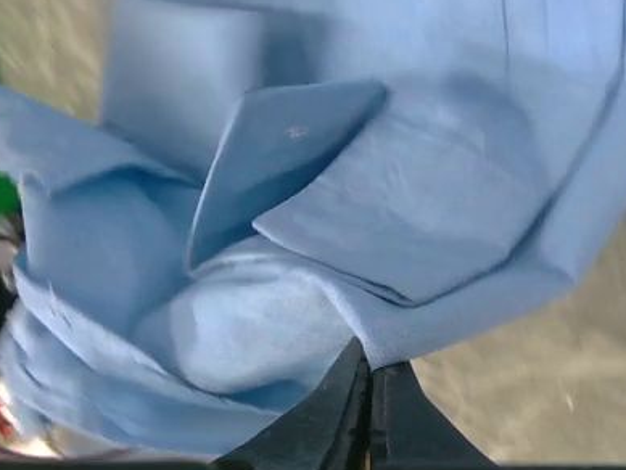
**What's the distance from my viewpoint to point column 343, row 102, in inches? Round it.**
Estimated at 8 inches.

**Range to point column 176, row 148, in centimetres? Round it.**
That's 25 centimetres.

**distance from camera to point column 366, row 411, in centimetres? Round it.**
That's 10 centimetres.

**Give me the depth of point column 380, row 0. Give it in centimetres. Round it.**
22 centimetres or so.

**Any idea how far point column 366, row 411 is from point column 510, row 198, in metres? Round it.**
roughly 0.10 metres

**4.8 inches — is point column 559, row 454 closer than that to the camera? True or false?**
false

